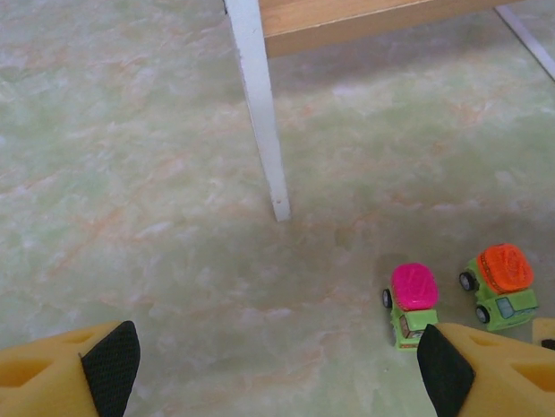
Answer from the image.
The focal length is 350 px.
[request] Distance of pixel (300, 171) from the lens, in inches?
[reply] about 12.0 inches
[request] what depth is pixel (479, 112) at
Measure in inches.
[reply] about 12.5 inches
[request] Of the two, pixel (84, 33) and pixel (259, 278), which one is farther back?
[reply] pixel (84, 33)
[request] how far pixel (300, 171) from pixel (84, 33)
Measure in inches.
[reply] about 12.9 inches
